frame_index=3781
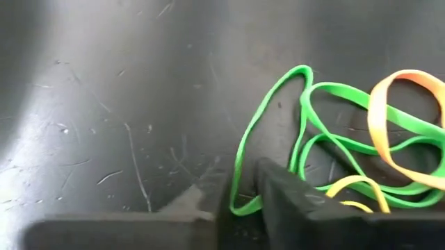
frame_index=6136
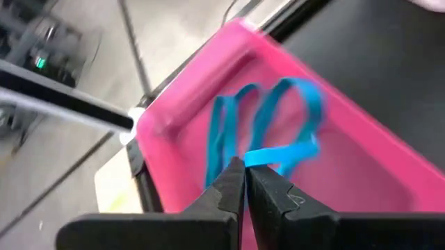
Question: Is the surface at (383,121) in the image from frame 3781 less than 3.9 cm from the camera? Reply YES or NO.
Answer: NO

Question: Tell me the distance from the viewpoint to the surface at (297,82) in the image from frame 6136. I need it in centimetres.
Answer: 19.8 cm

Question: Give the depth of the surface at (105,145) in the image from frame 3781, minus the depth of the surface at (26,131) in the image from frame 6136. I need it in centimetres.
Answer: -270.6 cm

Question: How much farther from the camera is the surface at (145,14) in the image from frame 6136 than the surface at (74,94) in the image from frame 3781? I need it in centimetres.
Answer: 206.7 cm

